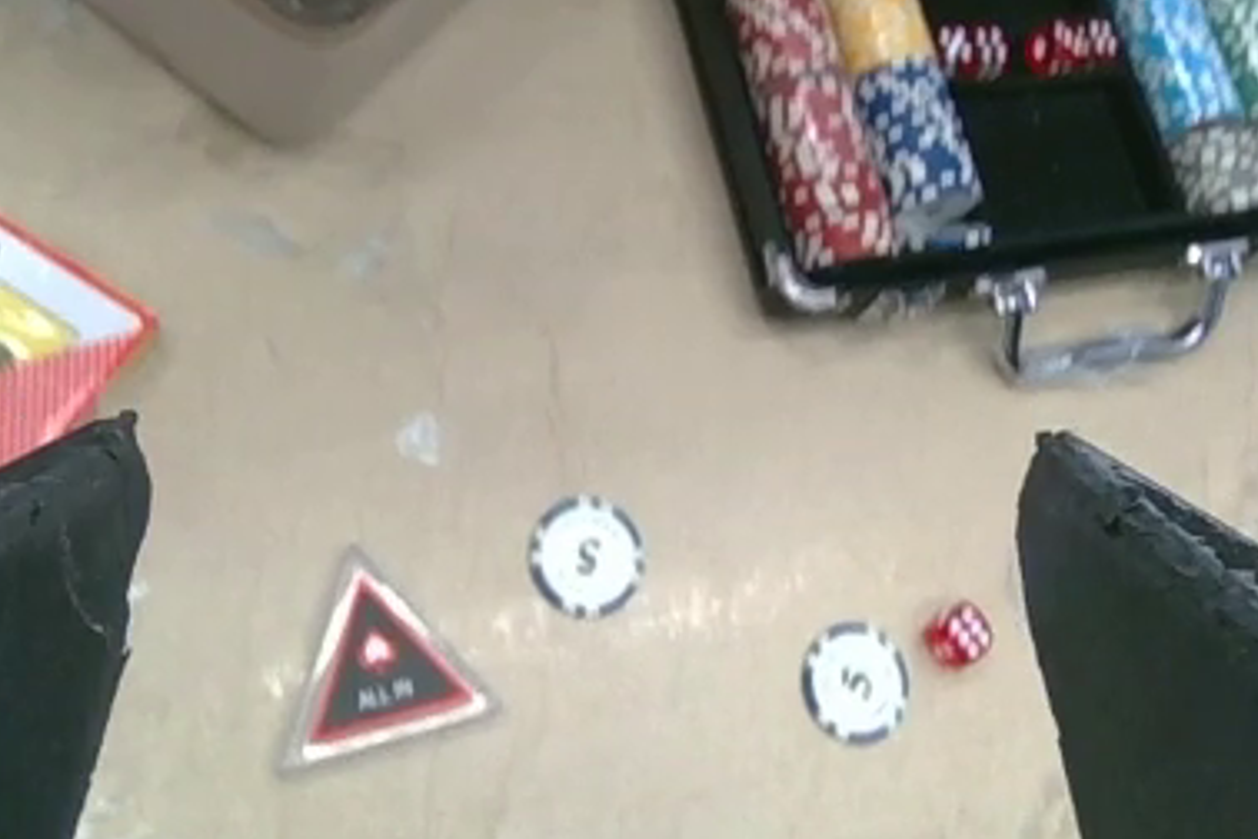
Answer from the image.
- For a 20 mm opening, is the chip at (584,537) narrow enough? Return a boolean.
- False
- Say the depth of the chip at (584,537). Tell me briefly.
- Maybe 496 mm.
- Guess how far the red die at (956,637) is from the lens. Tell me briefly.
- Close to 510 mm.
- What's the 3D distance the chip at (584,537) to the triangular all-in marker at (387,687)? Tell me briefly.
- 84 mm or so.
